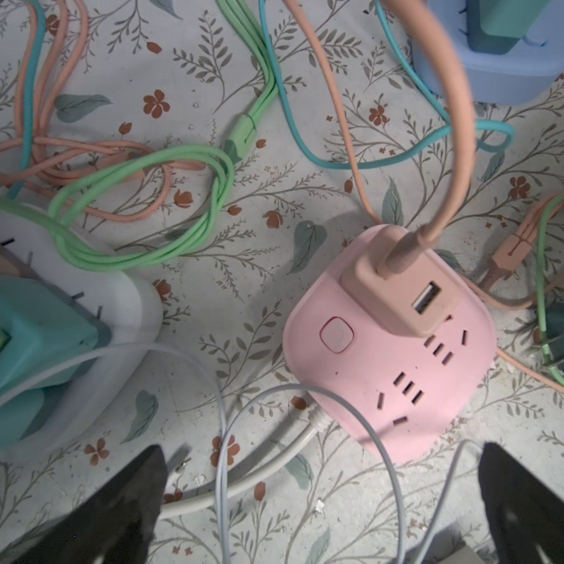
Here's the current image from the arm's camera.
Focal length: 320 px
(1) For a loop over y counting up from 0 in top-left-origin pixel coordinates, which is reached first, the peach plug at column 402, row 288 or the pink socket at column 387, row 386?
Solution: the peach plug
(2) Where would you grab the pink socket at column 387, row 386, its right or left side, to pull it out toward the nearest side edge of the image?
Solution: right
